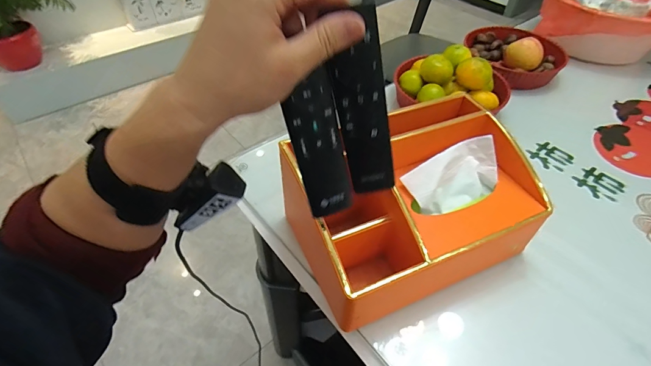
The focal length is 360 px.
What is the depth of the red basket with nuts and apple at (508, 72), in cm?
77.4
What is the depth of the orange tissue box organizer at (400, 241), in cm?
43.1
